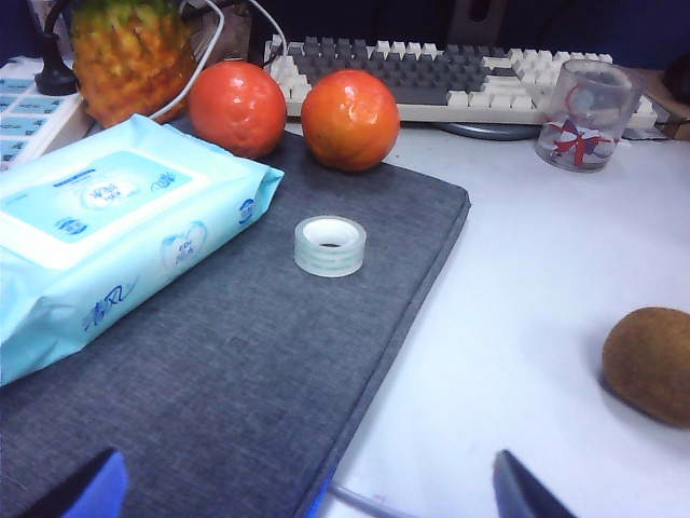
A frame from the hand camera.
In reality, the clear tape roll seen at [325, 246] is 4.3 centimetres wide.
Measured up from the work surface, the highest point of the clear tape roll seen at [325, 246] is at 4.3 centimetres.
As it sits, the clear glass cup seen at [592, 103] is 8.6 centimetres tall.
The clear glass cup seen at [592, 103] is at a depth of 45.7 centimetres.
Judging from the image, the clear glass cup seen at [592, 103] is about 11.6 centimetres long.
